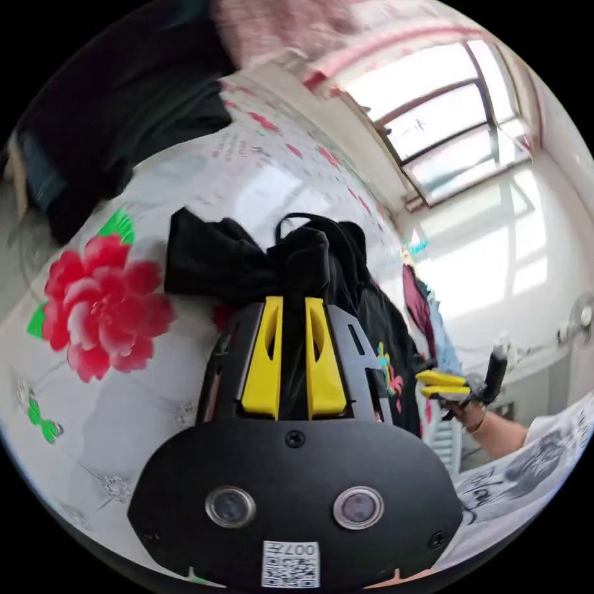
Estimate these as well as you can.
Guess how far the spot at pixel x=379, y=213 is from the lens.
A) 121.3 centimeters
B) 197.4 centimeters
A
Let me know whether the spot at pixel x=404, y=259 is farther from the camera than 150 centimeters.
A) No
B) Yes
A
Ranking the spot at pixel x=242, y=201 and the spot at pixel x=149, y=347 by distance from the camera, which comes out farther?
A) the spot at pixel x=242, y=201
B) the spot at pixel x=149, y=347
A
The spot at pixel x=229, y=158 to the spot at pixel x=149, y=347, how far?
A) 20.2 centimeters
B) 34.9 centimeters
C) 11.7 centimeters
B
Looking at this photo, what's the depth of the spot at pixel x=229, y=158?
A) 44.0 centimeters
B) 27.8 centimeters
B
What is the direct line distance between the spot at pixel x=379, y=213 and the spot at pixel x=458, y=311?
A) 168.0 centimeters
B) 113.5 centimeters
B
Give me the direct distance from the spot at pixel x=242, y=201 to the spot at pixel x=395, y=198.
A) 200.1 centimeters
B) 306.0 centimeters
A
Depth-wise, the spot at pixel x=458, y=311 or the spot at pixel x=395, y=198: which comes first?
A) the spot at pixel x=458, y=311
B) the spot at pixel x=395, y=198
A
